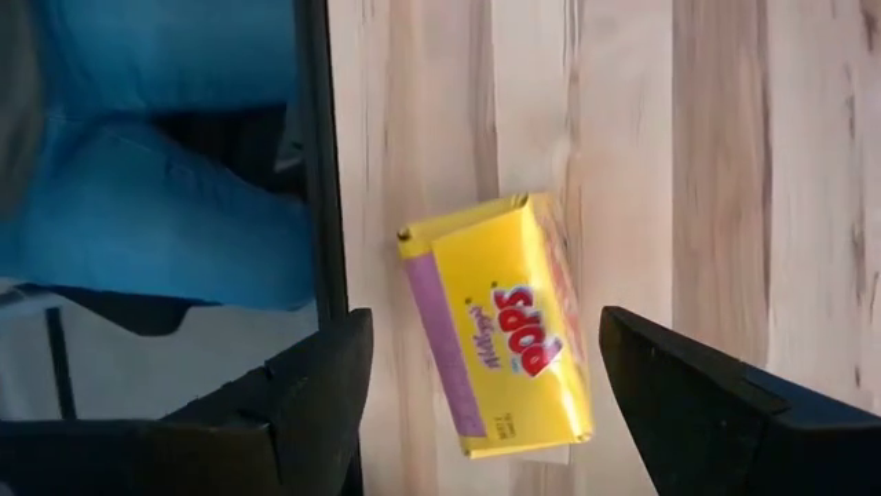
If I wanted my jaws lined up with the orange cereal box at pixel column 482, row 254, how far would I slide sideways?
left 0.001 meters

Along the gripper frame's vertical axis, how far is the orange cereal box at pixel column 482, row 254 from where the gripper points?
up 0.011 meters

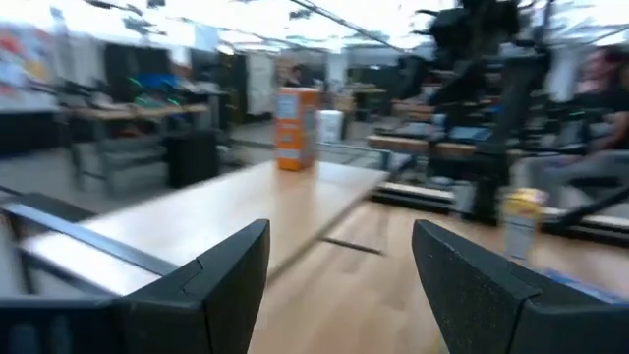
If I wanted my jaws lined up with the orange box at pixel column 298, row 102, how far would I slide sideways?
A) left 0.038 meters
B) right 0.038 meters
A

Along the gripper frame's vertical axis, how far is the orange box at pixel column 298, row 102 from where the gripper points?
up 0.003 meters

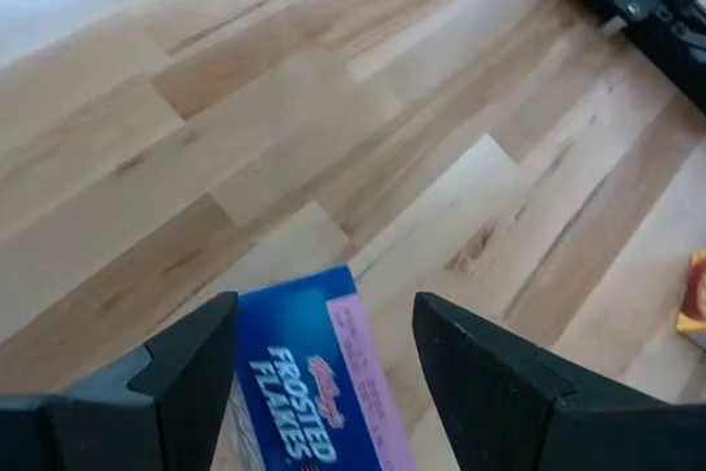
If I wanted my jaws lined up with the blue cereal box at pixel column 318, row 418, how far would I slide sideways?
left 0.003 meters

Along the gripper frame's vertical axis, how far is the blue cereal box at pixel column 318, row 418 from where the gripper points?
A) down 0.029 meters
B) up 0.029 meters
A

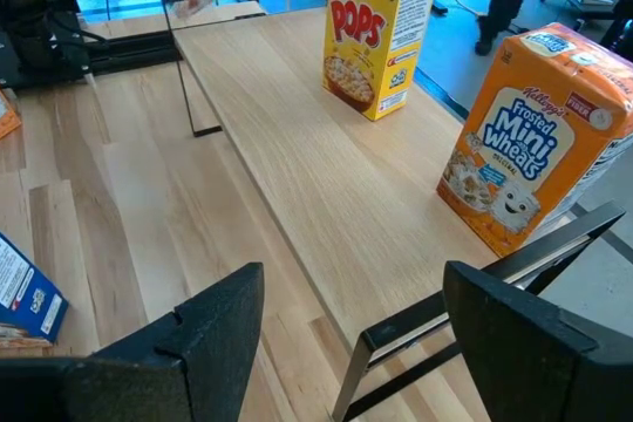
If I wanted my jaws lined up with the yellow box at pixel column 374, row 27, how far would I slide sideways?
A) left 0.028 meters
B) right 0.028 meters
B

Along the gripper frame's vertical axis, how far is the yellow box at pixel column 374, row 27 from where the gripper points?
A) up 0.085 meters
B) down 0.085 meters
A

